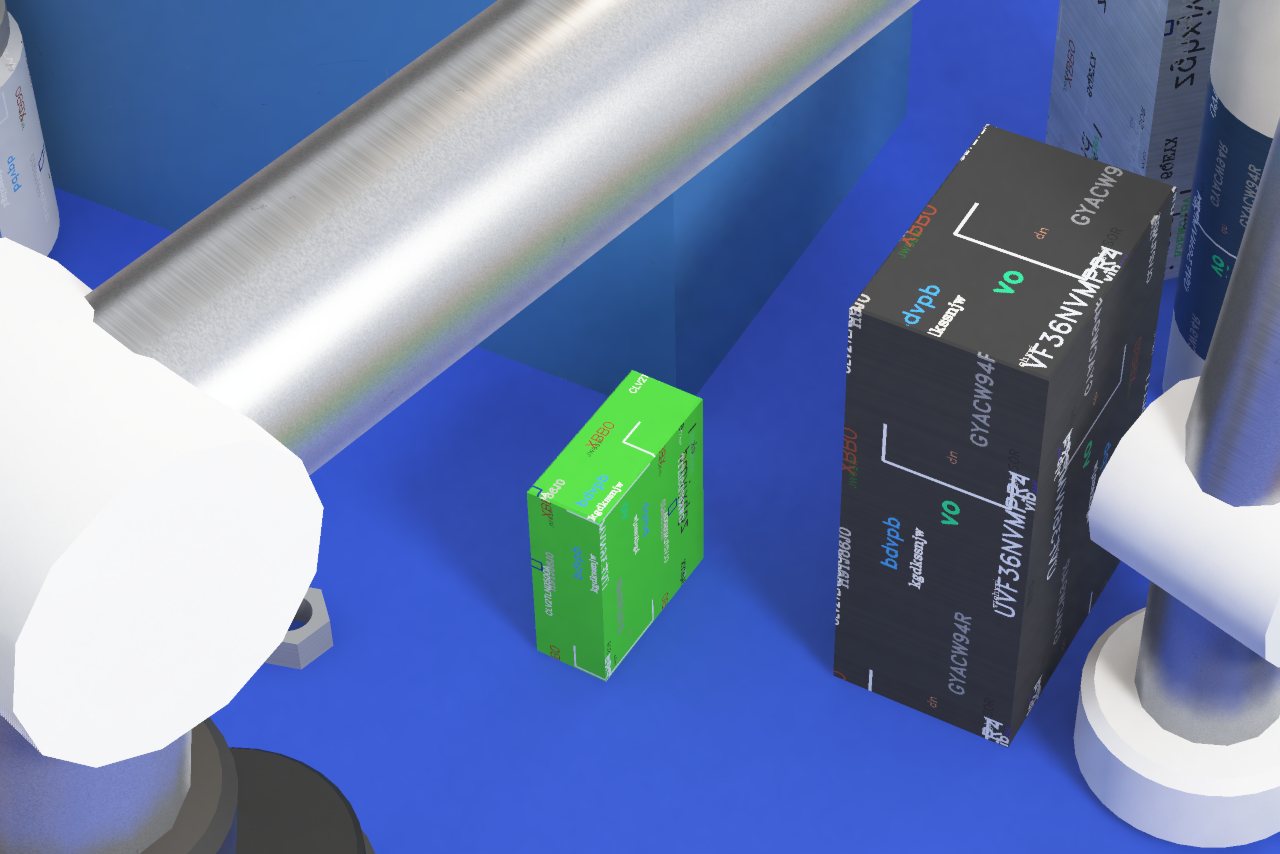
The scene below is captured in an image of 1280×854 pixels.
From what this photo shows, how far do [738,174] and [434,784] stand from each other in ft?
0.819

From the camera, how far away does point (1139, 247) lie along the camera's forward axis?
0.915 meters

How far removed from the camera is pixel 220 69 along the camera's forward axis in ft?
3.624

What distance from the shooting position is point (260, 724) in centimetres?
100.9

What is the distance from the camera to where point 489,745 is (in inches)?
39.42

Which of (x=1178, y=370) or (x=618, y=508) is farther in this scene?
(x=1178, y=370)

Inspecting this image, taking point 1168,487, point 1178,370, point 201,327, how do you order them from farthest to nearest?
point 1178,370, point 1168,487, point 201,327

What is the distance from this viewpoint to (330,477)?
1.090 meters

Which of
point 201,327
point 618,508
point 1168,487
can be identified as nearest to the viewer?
point 201,327

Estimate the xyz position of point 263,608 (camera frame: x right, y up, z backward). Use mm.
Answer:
(-63, -31, -503)

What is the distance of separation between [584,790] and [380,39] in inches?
10.79

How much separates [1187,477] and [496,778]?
256 millimetres

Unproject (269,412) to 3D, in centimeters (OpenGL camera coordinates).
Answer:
(-6.2, 0.2, -49.7)

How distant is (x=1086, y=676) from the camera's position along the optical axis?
0.976 m

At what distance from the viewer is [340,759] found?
3.275ft

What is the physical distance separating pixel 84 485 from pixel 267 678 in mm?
568

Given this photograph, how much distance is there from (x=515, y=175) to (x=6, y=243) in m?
0.088

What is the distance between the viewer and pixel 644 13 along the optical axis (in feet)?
1.756

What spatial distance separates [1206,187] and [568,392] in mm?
250

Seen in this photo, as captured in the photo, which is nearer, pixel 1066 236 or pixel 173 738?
pixel 173 738

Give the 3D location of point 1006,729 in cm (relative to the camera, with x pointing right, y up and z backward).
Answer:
(12.2, -10.0, -99.0)

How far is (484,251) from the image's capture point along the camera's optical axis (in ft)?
1.695

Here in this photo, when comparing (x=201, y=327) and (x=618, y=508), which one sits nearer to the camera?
(x=201, y=327)
